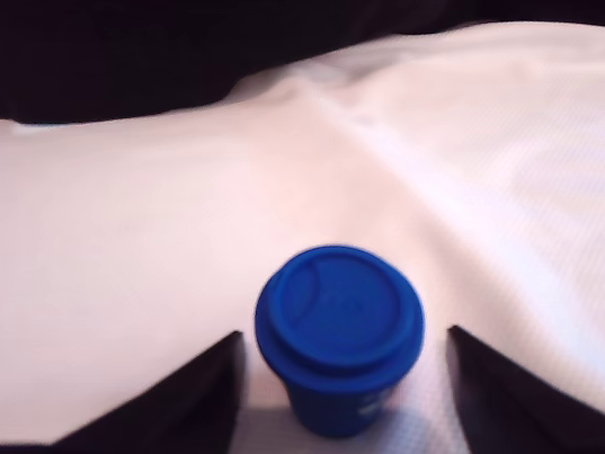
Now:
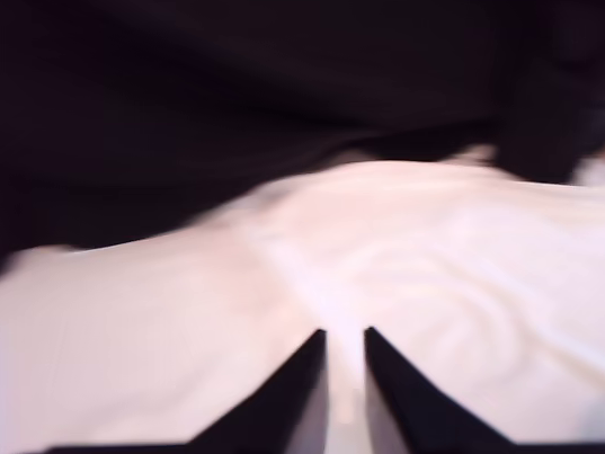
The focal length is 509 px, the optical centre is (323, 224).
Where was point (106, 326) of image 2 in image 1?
[161, 210]
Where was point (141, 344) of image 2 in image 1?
[217, 241]
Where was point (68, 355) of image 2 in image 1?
[92, 248]
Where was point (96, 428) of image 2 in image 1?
[125, 375]
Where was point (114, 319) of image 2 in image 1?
[174, 202]
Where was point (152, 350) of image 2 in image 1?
[236, 253]
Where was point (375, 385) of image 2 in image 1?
on the gripper
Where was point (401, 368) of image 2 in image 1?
on the gripper
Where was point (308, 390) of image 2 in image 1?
on the gripper
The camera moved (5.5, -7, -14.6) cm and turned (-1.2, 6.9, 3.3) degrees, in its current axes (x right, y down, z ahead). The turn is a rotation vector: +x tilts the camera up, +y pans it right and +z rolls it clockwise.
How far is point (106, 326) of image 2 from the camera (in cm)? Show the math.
In image 1: (161, 210)
Lens distortion: small
Corrected for the turn = (161, 210) rotated by (1.2, -6.9, -3.3) degrees = (89, 210)
Disparity in y = 210 - 326 = -116 px
Pixels from centre = 210 - 224 = -14 px
Depth = (focal length × move down - pixels from centre × move ahead) / disparity = (509 × (-7) - (-14) × (-14.6)) / (-116) = (-3563 - 204.4) / (-116) = -3767.4 / (-116) = 32.5 cm
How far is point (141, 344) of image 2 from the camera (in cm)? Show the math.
In image 1: (217, 241)
Lens distortion: small
Corrected for the turn = (217, 241) rotated by (1.2, -6.9, -3.3) degrees = (152, 239)
Disparity in y = 239 - 344 = -105 px
Pixels from centre = 239 - 224 = 15 px
Depth = (focal length × move down - pixels from centre × move ahead) / disparity = (509 × (-7) - 15 × (-14.6)) / (-105) = (-3563 - (-219)) / (-105) = -3344 / (-105) = 31.8 cm
